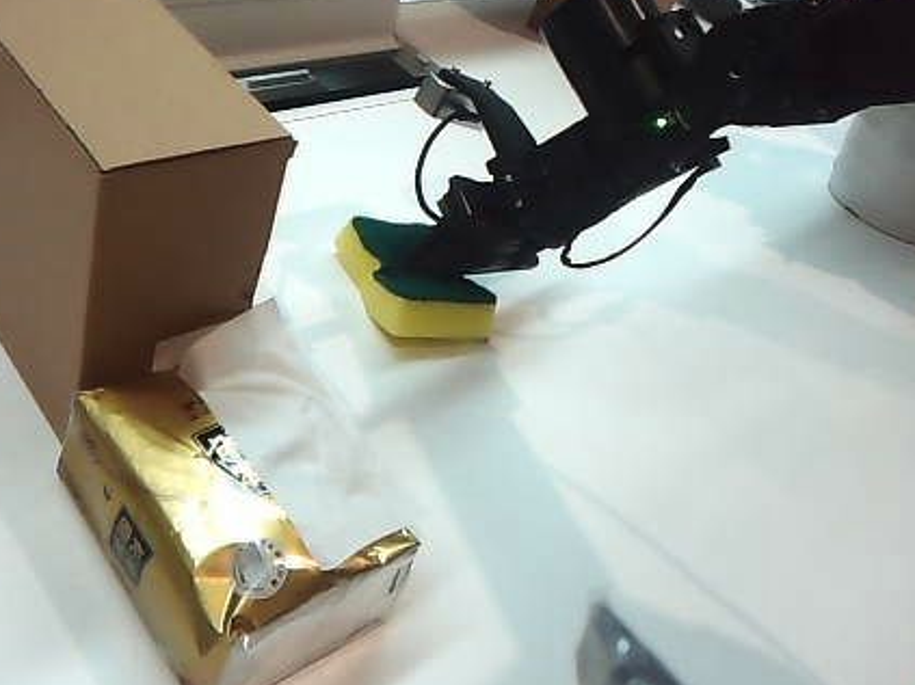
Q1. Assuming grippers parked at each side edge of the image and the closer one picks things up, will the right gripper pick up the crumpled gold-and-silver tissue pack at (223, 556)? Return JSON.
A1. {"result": "no"}

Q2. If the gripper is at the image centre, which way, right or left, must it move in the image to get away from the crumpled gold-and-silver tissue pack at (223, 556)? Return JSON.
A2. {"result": "right"}

